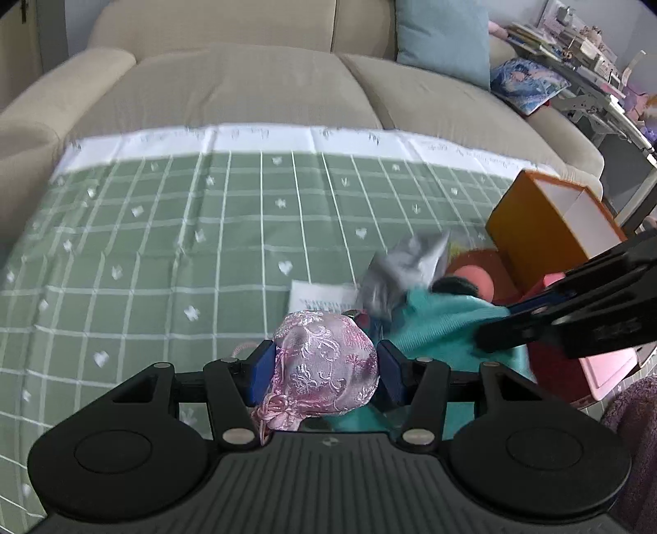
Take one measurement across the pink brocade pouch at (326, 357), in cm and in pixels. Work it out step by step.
Actual span ≈ 5.3 cm
Opposite edges: (311, 417), (338, 313)
Span in the image = √((338 − 311)² + (417 − 313)²) = 107 px
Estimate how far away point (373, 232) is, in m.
0.36
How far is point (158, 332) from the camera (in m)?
0.24
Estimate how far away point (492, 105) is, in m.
0.81
